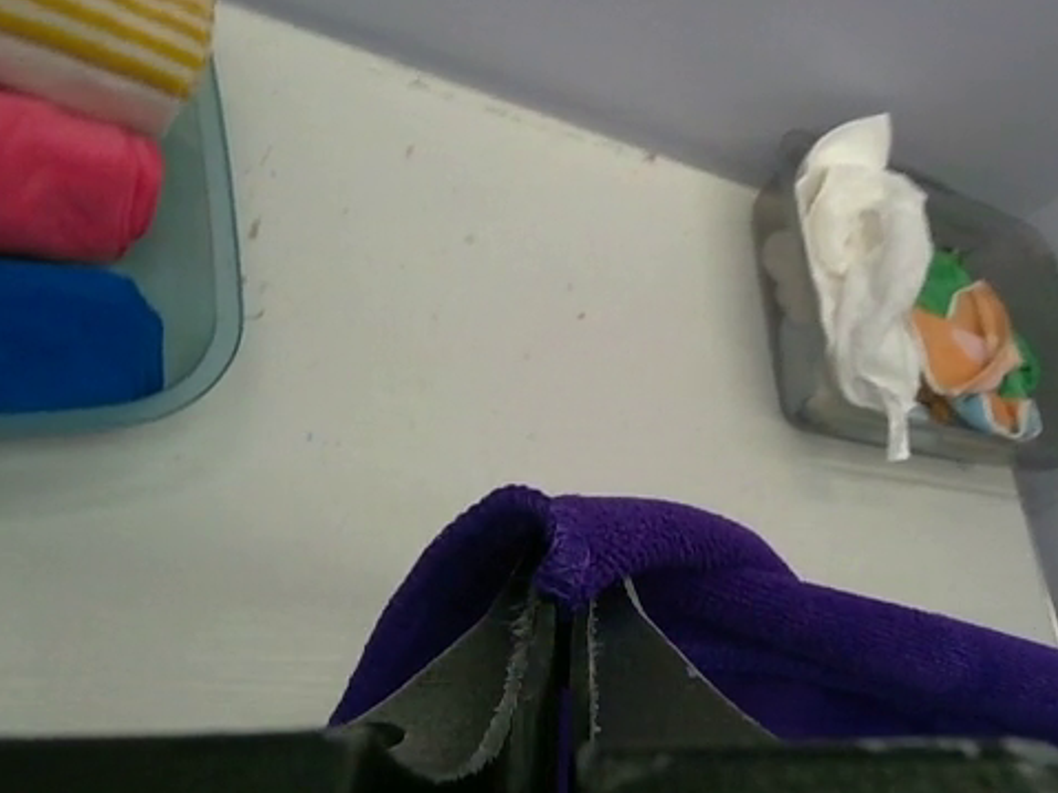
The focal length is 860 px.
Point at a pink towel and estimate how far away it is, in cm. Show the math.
Position in the image: (9, 175)
Edges: (14, 252), (37, 101)
Apparent size = √((37 − 14)² + (252 − 101)²) = 153 px
Physical size ≈ 8.2 cm
Distance = focal length × physical size / apparent size = 860 × 8.2 / 153 = 46.1 cm
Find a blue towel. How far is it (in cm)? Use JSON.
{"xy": [5, 336], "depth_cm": 41.9}
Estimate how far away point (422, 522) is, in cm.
56.7
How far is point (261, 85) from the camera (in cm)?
63.9
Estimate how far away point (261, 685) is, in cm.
48.0
